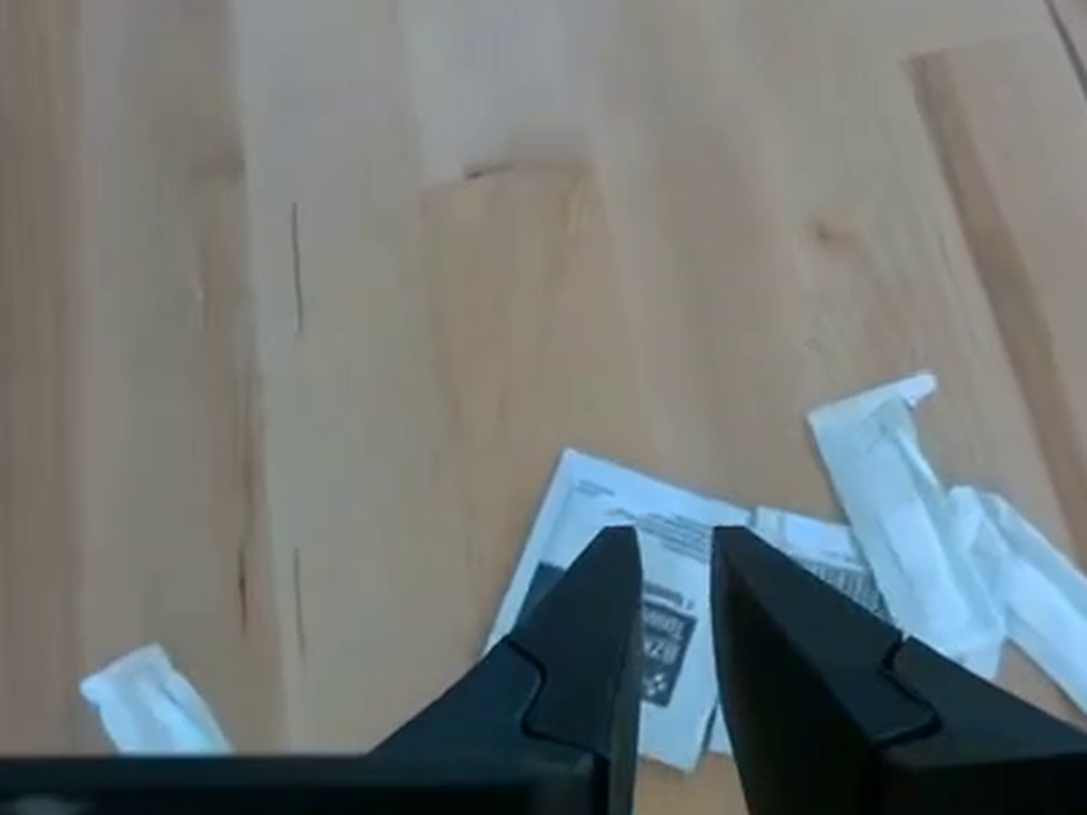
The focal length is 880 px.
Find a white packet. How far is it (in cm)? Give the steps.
Pixel: (157, 716)
Opposite edges: (115, 742), (195, 691)
Apparent span = √((195 - 115)² + (742 - 691)²) = 95 px
True span ≈ 1.9 cm
Depth = focal length · true span / apparent span = 880 · 1.9 / 95 = 17.6 cm
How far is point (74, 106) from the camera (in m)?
0.23
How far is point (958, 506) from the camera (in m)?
0.20
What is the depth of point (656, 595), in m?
0.19
